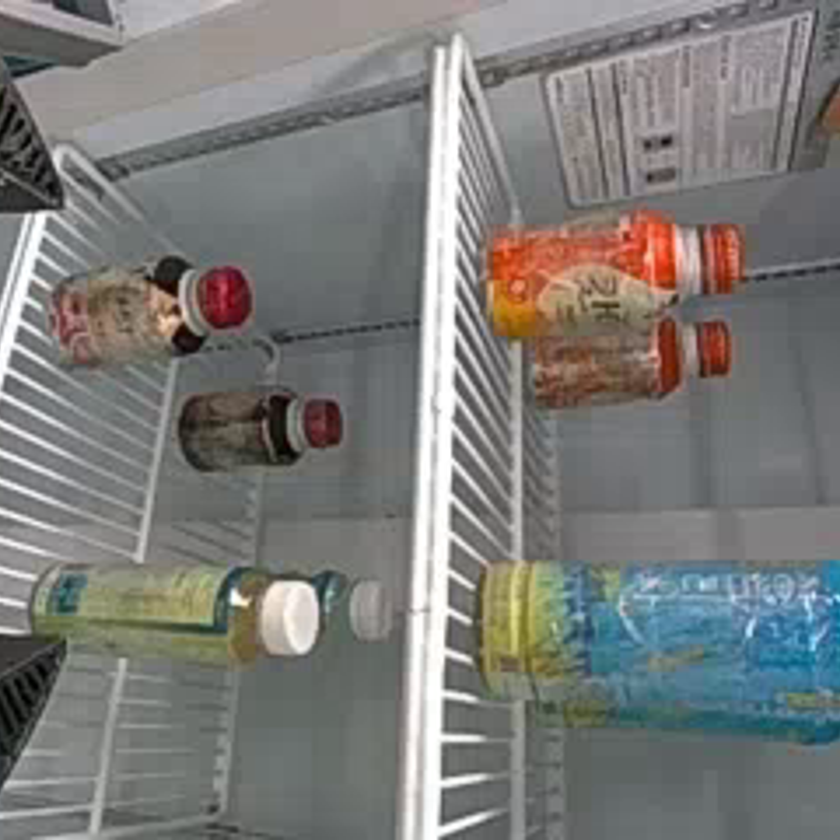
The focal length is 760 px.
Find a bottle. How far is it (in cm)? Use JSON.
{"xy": [208, 617], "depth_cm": 41.9}
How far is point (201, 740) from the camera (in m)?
0.672
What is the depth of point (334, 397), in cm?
76.8
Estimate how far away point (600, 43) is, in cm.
42.8
